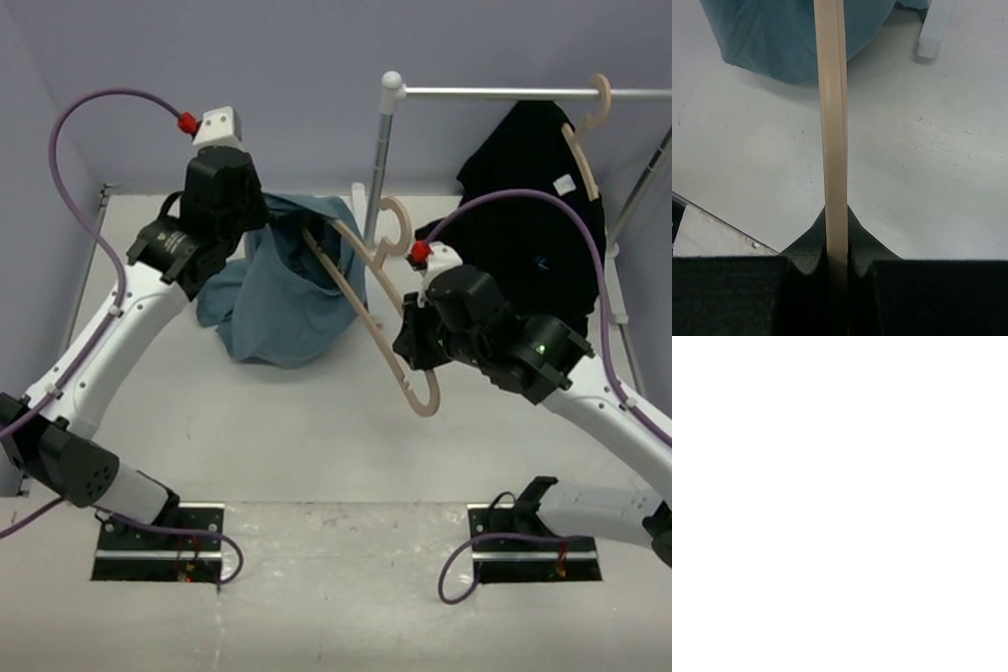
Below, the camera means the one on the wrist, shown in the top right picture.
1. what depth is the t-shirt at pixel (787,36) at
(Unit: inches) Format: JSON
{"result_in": 12.6}
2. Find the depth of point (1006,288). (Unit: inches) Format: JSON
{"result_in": 1.2}
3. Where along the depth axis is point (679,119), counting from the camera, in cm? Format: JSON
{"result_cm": 47.9}
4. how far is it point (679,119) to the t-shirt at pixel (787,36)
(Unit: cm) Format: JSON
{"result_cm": 28.0}
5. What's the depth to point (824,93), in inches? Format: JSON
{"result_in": 3.2}
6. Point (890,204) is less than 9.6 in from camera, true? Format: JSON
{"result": false}
